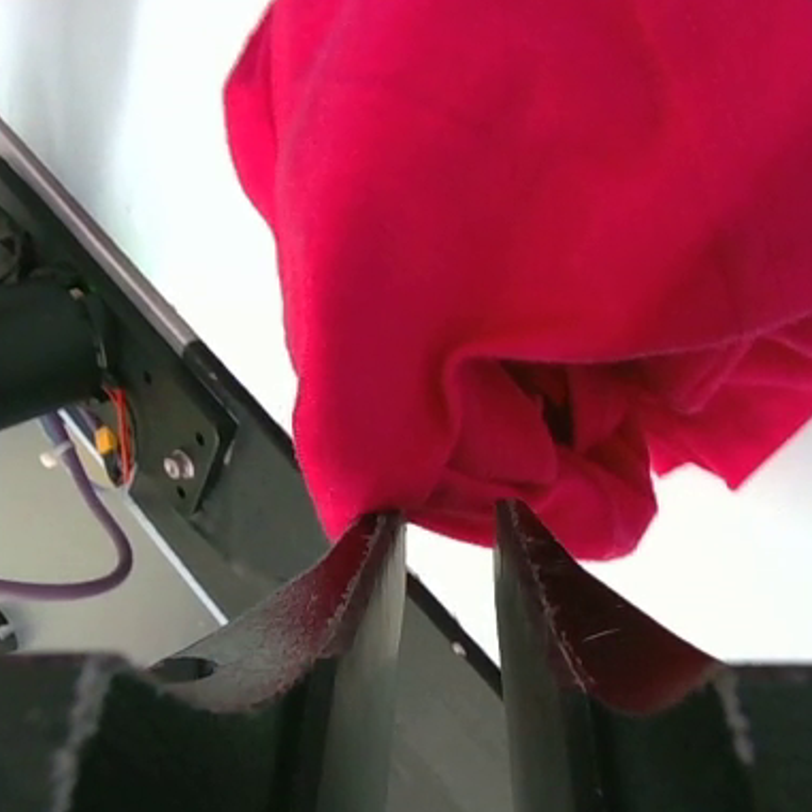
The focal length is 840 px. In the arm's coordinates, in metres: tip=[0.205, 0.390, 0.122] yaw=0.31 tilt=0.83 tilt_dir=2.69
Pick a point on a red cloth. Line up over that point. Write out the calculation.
Red cloth: at (619, 177)
Going straight down, the gripper lands at: (448, 512)
Offset right in the image ≈ 0.024 m
Offset up in the image ≈ 0.058 m
Image right, in the arm's axes = (cos(yaw), sin(yaw)) = (cos(0.31), sin(0.31)) = (0.952, 0.305)
Image up, in the arm's axes = (-sin(yaw), cos(yaw)) = (-0.305, 0.952)
Move = offset right * image right + offset up * image up = 0.024 * (0.952, 0.305) + 0.058 * (-0.305, 0.952) = (0.005, 0.063) m
New position = tip + move = (0.205, 0.390) + (0.005, 0.063) = (0.210, 0.453) m
Distance to move = sqrt(0.005^2 + 0.063^2) = 0.063 m
Lined up before moving (within 0.02 m)? 0.063 >= 0.02, so no
